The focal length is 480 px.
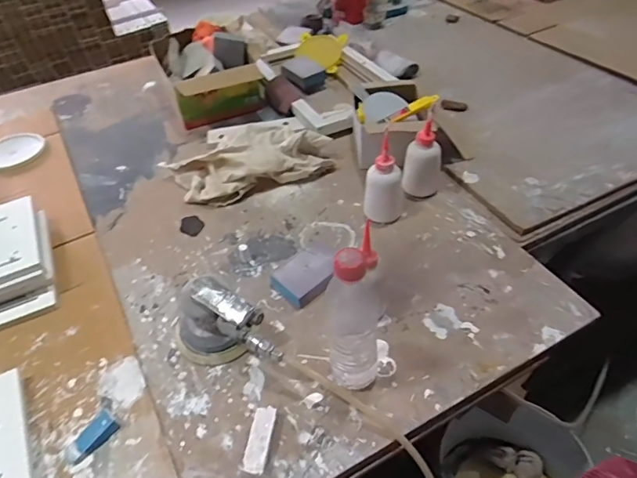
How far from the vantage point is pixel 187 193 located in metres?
0.884

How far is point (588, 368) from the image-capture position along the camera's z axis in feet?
4.337

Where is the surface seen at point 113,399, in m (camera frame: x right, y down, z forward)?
(-0.262, 0.205, 0.608)

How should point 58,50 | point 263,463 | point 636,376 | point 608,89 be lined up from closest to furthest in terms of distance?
point 263,463
point 608,89
point 636,376
point 58,50

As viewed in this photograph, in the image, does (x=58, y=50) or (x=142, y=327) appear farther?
(x=58, y=50)

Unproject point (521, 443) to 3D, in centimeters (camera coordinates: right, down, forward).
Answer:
(47.2, 47.5, 111.0)

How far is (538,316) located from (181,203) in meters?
0.625

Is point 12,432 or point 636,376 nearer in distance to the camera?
point 12,432

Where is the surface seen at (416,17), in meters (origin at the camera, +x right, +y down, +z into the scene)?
(0.300, -0.678, 1.460)

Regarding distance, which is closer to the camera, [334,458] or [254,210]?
[334,458]

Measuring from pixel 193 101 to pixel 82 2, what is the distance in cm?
112.7

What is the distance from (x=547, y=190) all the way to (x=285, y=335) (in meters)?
0.538

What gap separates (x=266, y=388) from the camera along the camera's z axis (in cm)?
61.2

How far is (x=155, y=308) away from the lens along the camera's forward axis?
0.718m

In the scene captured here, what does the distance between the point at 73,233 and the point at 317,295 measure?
45.8 centimetres

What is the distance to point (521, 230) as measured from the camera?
0.794 metres

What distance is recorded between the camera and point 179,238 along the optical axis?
0.819m

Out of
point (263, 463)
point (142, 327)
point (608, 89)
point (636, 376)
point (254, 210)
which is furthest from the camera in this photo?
point (636, 376)

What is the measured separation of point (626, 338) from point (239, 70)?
4.038ft

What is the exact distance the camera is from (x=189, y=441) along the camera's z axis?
22.59 inches

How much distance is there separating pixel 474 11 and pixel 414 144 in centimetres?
91.8

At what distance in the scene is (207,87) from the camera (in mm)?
995

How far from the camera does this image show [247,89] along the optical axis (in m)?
1.043
